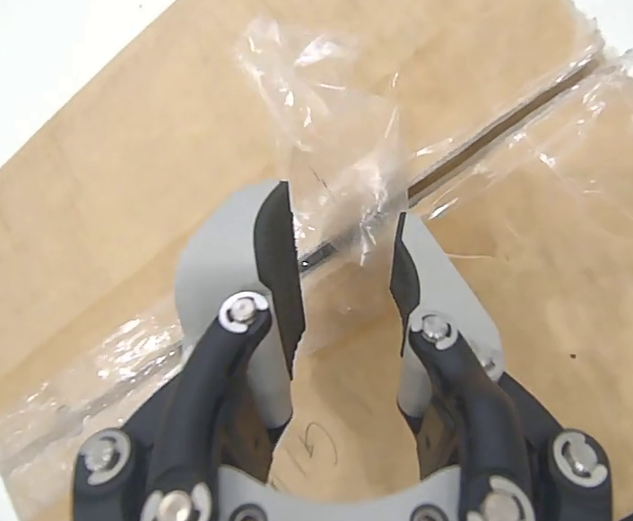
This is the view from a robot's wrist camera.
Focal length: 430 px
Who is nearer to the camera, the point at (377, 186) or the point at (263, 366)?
the point at (263, 366)
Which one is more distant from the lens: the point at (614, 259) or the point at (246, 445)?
the point at (614, 259)
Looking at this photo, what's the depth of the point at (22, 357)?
~19.9 cm
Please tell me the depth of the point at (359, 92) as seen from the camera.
~14.3 cm
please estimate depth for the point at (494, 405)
~7.4 cm
